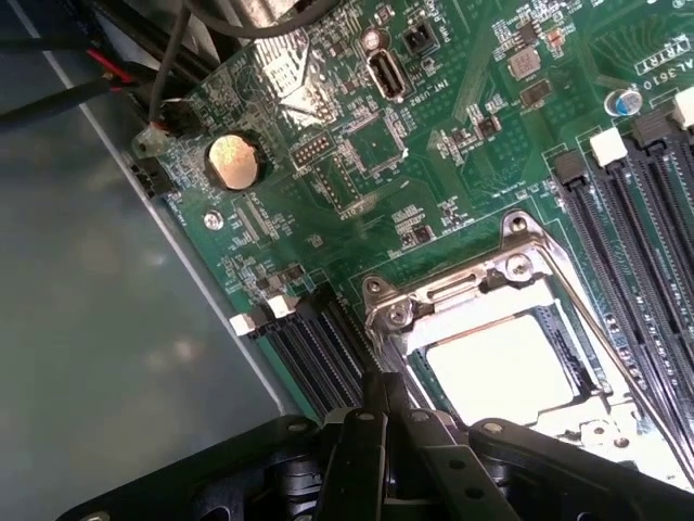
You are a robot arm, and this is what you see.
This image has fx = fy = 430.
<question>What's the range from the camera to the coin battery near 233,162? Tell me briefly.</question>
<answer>Along the camera's viewing axis, the coin battery near 233,162 is 0.155 metres out.</answer>
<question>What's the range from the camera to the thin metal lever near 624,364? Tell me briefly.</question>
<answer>Along the camera's viewing axis, the thin metal lever near 624,364 is 0.145 metres out.</answer>
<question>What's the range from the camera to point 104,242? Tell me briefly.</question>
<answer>Along the camera's viewing axis, point 104,242 is 0.147 metres out.</answer>
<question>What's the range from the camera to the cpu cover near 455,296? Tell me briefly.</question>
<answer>Along the camera's viewing axis, the cpu cover near 455,296 is 0.150 metres out.</answer>
